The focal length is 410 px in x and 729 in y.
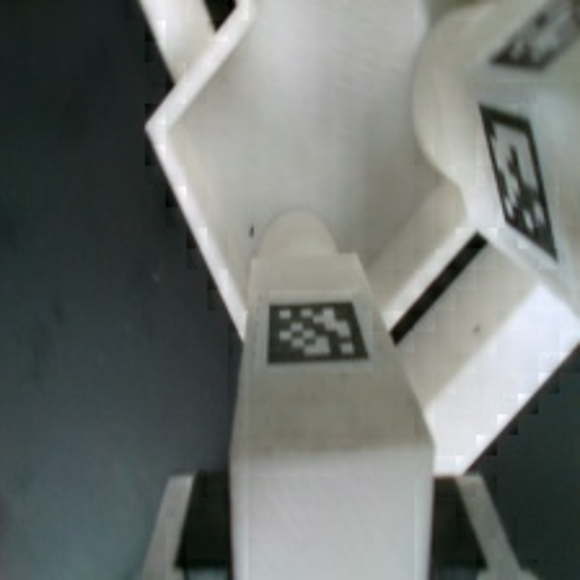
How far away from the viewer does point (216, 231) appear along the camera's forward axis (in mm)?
128

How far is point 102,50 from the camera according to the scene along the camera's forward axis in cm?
13.5

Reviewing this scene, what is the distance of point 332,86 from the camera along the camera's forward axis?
14.2cm

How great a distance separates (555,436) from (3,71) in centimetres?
22.6

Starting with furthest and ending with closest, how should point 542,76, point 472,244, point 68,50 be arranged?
point 472,244, point 68,50, point 542,76

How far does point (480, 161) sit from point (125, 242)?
0.380ft

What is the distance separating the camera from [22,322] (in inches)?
5.81

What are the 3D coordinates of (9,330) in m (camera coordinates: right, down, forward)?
(-0.103, 0.009, 0.148)

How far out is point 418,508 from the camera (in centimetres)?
6.1

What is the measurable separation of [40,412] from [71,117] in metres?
0.064

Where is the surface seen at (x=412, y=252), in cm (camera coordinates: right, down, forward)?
(4.0, -0.6, 13.8)

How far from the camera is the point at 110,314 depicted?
150 mm

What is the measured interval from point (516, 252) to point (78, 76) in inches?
5.33

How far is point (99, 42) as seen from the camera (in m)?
0.134

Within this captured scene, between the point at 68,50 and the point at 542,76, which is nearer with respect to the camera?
the point at 542,76

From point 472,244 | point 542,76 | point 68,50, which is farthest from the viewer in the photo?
point 472,244

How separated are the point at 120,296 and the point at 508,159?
12.7 centimetres

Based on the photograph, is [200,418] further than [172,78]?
Yes

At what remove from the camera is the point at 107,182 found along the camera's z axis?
142 mm

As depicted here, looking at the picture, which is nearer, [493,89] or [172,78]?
[493,89]

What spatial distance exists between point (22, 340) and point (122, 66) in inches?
2.69

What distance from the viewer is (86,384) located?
6.07 inches

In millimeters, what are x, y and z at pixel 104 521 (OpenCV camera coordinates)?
(-76, 53, 165)
